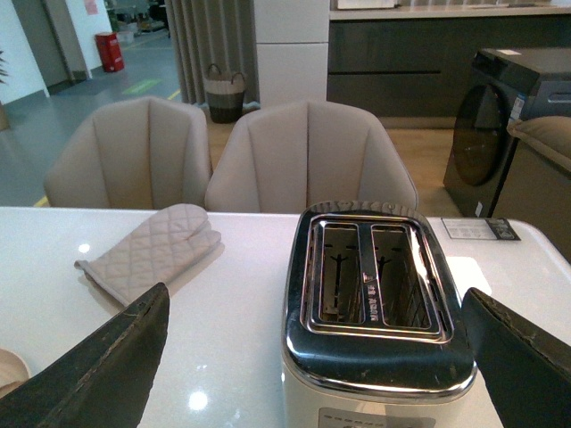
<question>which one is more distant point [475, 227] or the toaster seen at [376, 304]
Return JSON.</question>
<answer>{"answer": "point [475, 227]"}</answer>
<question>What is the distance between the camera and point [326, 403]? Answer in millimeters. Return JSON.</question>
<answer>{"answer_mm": 263}</answer>
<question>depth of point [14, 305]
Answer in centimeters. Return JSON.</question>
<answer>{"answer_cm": 56.1}</answer>
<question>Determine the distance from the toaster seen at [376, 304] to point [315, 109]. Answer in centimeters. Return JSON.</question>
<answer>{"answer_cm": 67.2}</answer>
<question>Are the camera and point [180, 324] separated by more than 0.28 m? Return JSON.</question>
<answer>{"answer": true}</answer>
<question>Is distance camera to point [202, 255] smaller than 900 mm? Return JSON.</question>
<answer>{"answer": true}</answer>
